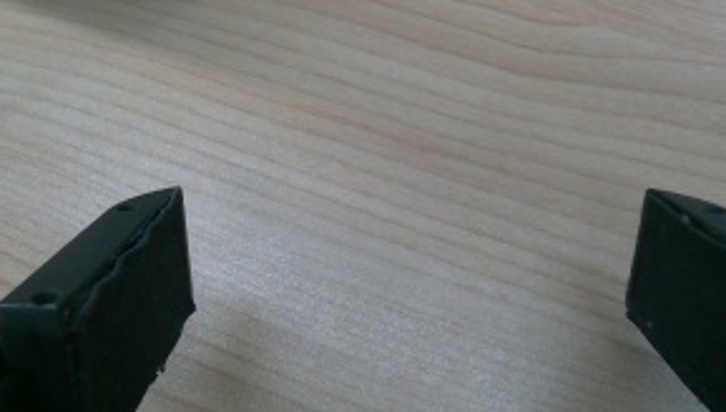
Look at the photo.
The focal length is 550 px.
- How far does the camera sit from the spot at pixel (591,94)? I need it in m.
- Approx. 0.131 m.
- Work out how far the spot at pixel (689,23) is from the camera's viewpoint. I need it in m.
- Approx. 0.139 m.
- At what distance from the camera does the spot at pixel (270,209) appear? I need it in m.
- Approx. 0.123 m.
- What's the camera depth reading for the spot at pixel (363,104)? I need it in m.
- Approx. 0.133 m.
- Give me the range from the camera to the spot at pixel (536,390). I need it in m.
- Approx. 0.103 m.
